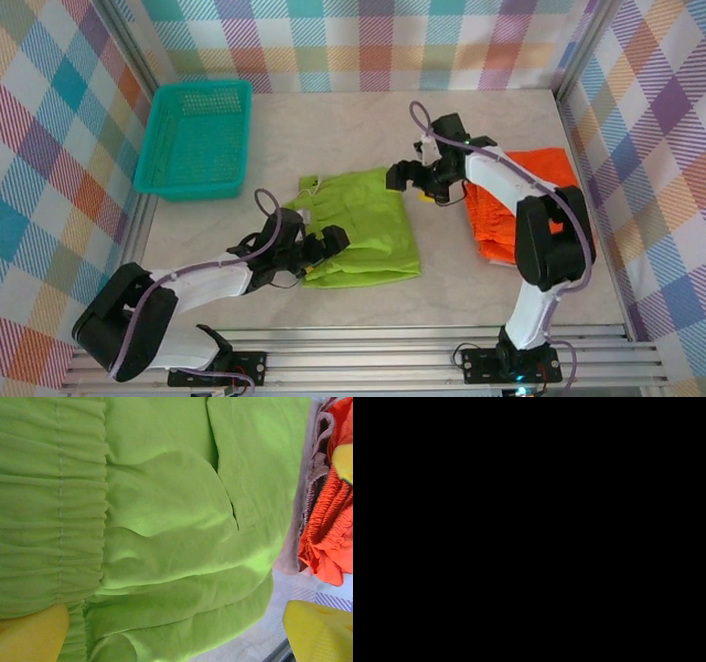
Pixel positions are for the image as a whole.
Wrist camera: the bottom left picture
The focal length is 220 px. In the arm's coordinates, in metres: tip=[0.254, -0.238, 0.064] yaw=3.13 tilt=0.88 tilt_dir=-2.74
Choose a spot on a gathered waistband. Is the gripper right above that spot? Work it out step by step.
Gathered waistband: at (50, 507)
Going straight down, the gripper lands at: (125, 589)
Offset right in the picture ≈ -0.035 m
Offset up in the picture ≈ 0.046 m
Picture right, in the arm's axes = (cos(yaw), sin(yaw)) = (cos(3.13), sin(3.13)) = (-1.000, 0.012)
Picture up, in the arm's axes = (-sin(yaw), cos(yaw)) = (-0.012, -1.000)
Move = offset right · picture right + offset up · picture up = -0.035 · (-1.000, 0.012) + 0.046 · (-0.012, -1.000) = (0.034, -0.046) m
Target = tip + move = (0.254, -0.238) + (0.034, -0.046) = (0.288, -0.284) m
Distance to move = √(0.034² + (-0.046)²) = 0.057 m
Lined up (within 0.02 m)? 0.057 ≥ 0.02, so no
